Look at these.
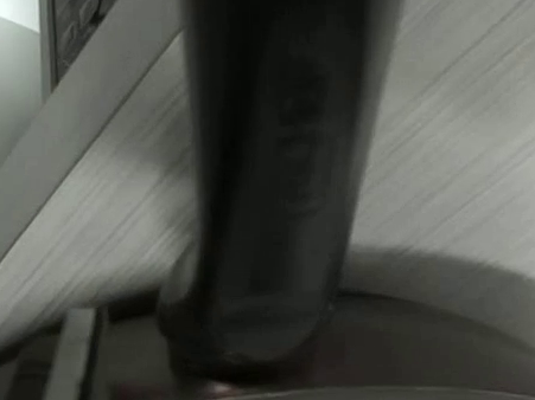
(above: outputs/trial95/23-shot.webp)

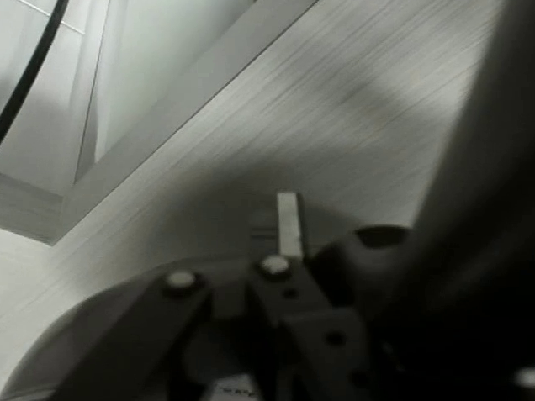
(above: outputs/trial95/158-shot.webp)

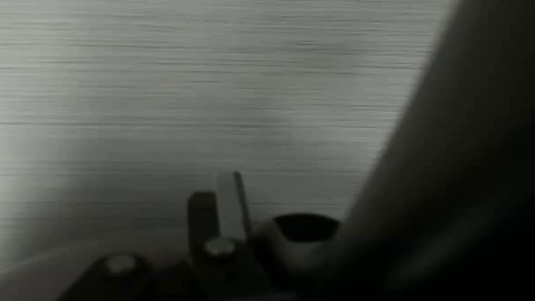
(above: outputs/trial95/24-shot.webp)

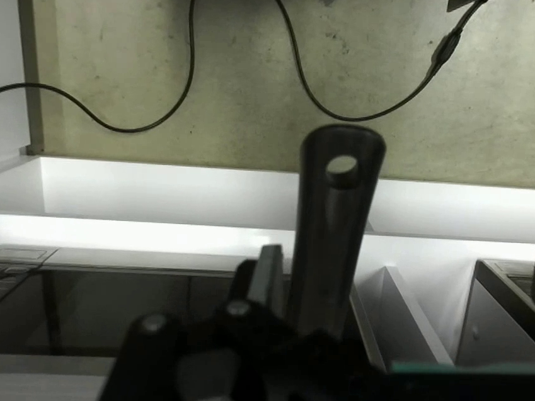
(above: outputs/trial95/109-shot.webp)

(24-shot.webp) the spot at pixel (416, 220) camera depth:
77 mm.
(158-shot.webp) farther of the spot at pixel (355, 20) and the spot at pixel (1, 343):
The spot at pixel (1, 343).
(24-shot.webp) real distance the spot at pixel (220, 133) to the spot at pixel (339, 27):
82 mm.
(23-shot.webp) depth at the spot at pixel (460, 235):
282 mm.
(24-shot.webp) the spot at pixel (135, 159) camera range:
349 mm.
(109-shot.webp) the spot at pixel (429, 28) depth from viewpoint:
1068 mm.
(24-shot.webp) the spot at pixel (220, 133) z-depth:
348 mm.
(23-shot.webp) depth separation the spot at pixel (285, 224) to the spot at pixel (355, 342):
103 mm.
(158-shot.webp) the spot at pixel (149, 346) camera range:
101 mm.
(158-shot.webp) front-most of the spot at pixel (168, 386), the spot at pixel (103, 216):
The spot at pixel (168, 386).
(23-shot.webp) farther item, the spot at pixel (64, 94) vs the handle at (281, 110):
The spot at pixel (64, 94).
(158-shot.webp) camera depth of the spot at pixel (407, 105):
296 mm.
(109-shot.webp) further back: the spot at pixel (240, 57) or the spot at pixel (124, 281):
The spot at pixel (240, 57).
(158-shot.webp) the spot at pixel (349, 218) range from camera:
371 mm.
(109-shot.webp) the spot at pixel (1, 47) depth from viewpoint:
984 mm.
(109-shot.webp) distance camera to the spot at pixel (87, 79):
1151 mm.
